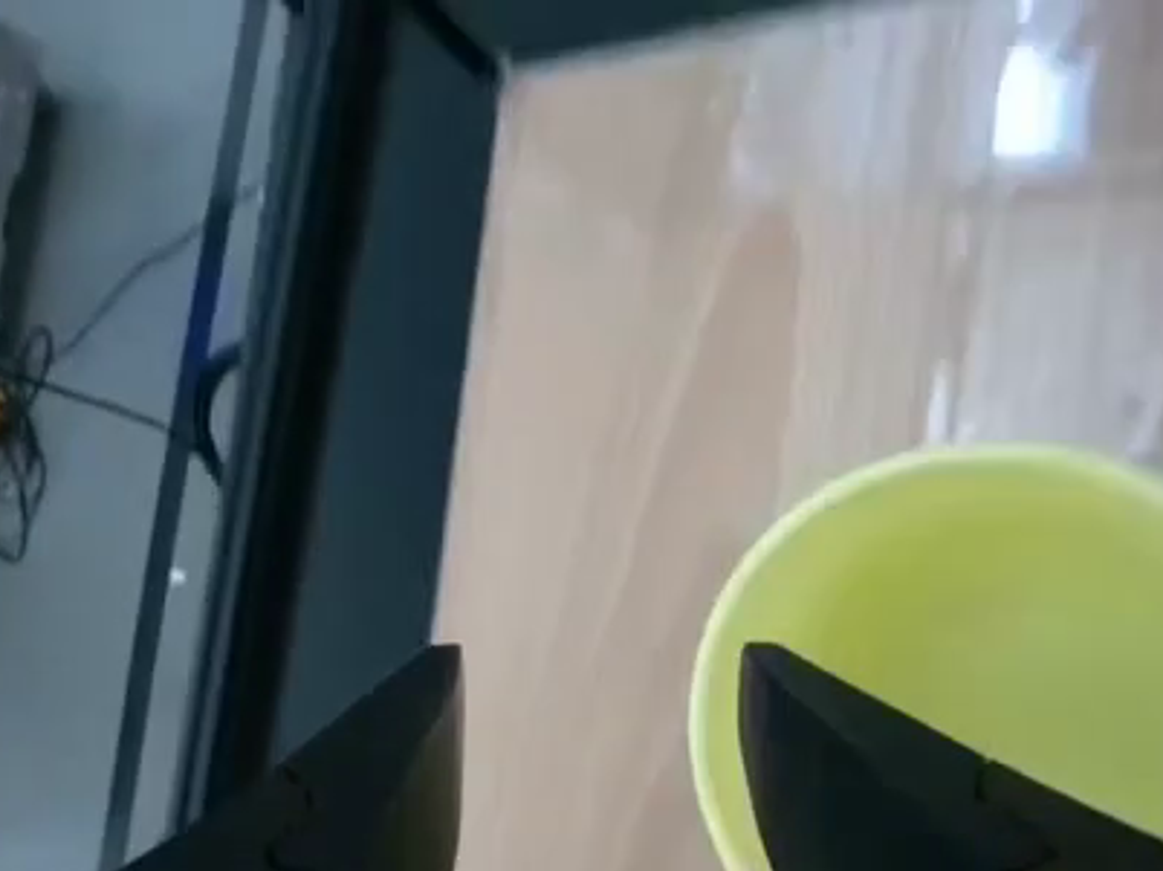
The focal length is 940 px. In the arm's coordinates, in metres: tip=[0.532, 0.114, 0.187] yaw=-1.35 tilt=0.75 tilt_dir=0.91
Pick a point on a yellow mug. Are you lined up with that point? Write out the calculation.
Yellow mug: pixel (1063, 666)
Where the gripper would land if it went straight down: (862, 708)
Gap right in the picture ~ 0.046 m
Gap up in the picture ~ 0.009 m
Picture right, in the arm's axes = (cos(yaw), sin(yaw)) = (cos(-1.35), sin(-1.35)) = (0.219, -0.976)
Picture up, in the arm's axes = (-sin(yaw), cos(yaw)) = (0.976, 0.219)
Move = gap right * picture right + gap up * picture up = 0.046 * (0.219, -0.976) + 0.009 * (0.976, 0.219) = (0.019, -0.043) m
Target = tip + move = (0.532, 0.114) + (0.019, -0.043) = (0.551, 0.071) m
Length of the move = sqrt(0.019**2 + (-0.043)**2) = 0.047 m
Lined up (within 0.02 m)? 0.047 >= 0.02, so no
